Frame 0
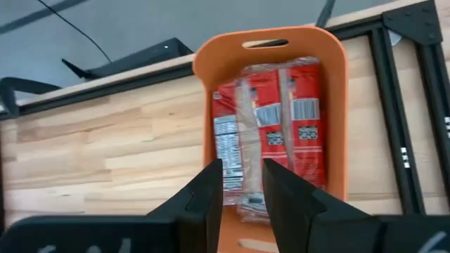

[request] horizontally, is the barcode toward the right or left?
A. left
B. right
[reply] B. right
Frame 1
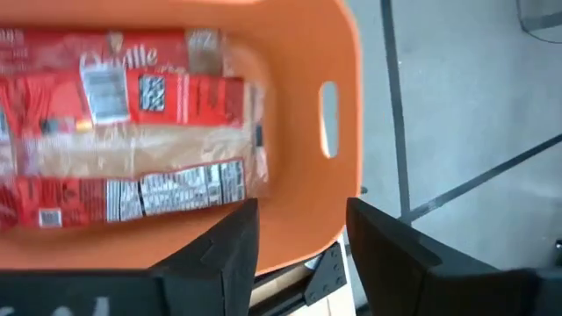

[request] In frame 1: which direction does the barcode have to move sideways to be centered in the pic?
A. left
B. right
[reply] B. right
